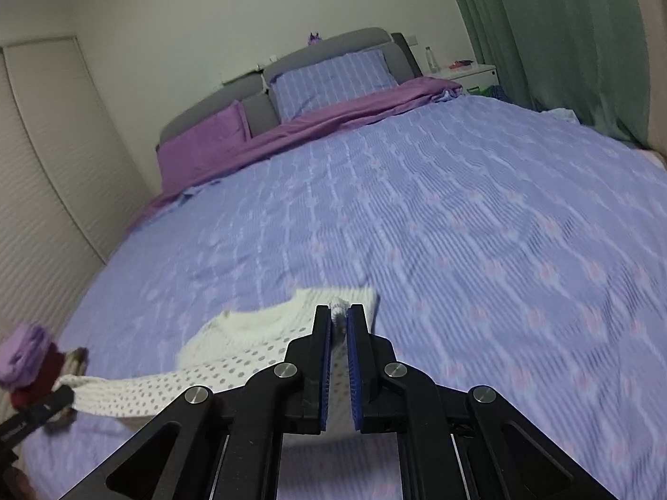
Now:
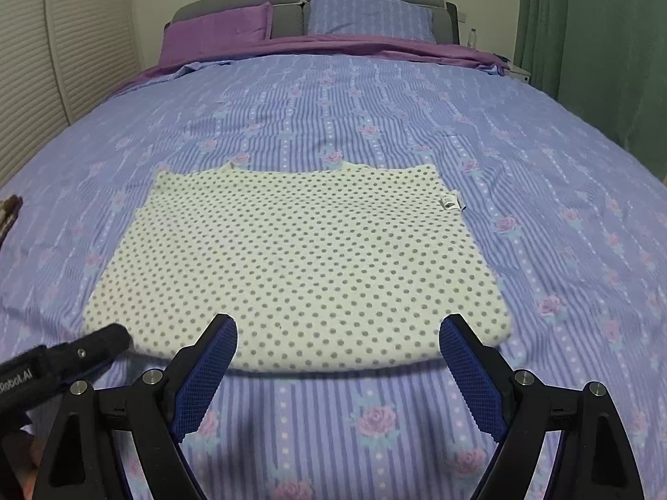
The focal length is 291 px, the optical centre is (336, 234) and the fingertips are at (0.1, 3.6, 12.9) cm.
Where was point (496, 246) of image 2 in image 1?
[411, 329]
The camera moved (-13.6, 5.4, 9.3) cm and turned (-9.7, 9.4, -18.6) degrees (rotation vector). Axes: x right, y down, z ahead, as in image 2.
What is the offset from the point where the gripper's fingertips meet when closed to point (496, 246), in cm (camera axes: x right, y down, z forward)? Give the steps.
Match in image 1: (411, 329)
Lens distortion: too large to triangulate
Estimated depth ≈ 21.6 cm
Right of the camera ≈ 13.3 cm
Down from the camera ≈ 1.0 cm
From the fingertips = (right, down, depth) - fingertips = (13.3, 1.0, 21.6) - (0.1, 3.6, 12.9) = (13.2, -2.6, 8.7) cm
If I closed now, would that point be between the fingertips? no
